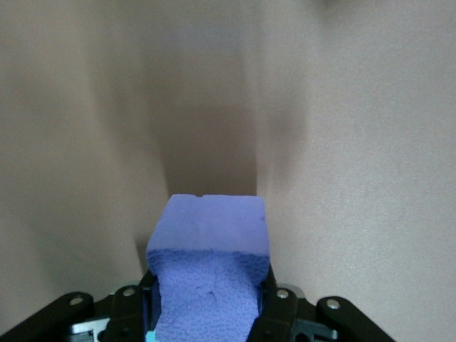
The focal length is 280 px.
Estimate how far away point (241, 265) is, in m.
0.12
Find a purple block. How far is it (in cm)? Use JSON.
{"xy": [208, 253], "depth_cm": 12.1}
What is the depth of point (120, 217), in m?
0.23
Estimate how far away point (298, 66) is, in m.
0.17
